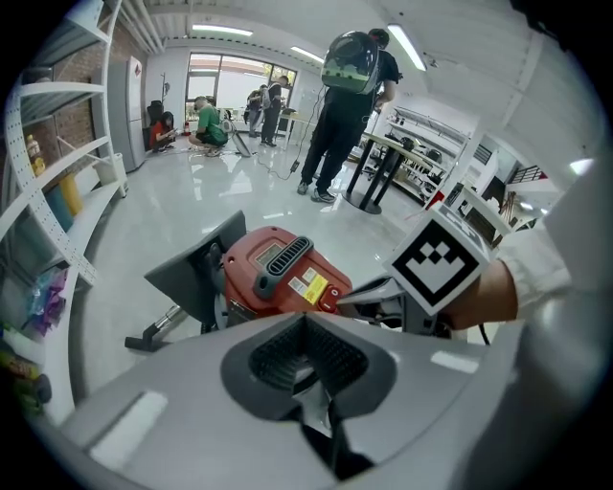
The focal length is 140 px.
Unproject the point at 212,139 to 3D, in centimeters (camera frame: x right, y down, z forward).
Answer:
(-125.6, -145.7, 146.6)

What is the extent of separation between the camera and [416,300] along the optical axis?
0.356 feet

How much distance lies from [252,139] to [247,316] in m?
4.18

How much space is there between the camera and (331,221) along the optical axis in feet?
3.88

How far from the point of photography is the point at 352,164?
356.3 centimetres

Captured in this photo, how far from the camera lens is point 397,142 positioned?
8.398ft

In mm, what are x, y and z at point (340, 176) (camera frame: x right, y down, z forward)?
(583, -1192, 2245)

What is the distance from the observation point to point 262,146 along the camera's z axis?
2.58 meters

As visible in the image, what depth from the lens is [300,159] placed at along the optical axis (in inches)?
96.36

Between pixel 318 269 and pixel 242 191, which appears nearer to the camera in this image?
pixel 318 269

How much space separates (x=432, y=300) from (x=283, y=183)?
162.6 centimetres

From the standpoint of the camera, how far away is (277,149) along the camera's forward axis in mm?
2630

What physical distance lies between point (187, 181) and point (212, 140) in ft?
2.88

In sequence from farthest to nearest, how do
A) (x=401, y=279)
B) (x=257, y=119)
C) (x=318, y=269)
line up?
(x=257, y=119) > (x=318, y=269) > (x=401, y=279)

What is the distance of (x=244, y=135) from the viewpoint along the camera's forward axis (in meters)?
3.33

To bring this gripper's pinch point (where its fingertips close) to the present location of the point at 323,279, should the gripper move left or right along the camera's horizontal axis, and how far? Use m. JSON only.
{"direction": "right", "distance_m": 0.025}

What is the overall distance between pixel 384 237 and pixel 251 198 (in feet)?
4.04

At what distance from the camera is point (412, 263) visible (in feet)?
0.35

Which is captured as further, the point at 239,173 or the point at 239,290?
the point at 239,173

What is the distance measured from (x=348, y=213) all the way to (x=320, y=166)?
62.34 inches

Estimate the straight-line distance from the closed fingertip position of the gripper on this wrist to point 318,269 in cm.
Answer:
16.8

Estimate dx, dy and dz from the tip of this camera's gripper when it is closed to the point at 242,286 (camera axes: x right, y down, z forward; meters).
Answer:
(-0.107, 0.009, 0.102)

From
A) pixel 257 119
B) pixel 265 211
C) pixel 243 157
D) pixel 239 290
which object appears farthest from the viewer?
pixel 257 119

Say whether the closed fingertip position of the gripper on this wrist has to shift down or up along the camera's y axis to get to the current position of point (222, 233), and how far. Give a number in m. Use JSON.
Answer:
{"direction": "up", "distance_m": 0.086}

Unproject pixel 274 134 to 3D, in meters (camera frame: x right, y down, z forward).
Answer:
(-0.690, -2.495, 2.668)

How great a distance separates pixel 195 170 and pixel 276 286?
1874 mm

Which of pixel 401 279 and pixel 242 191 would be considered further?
pixel 242 191
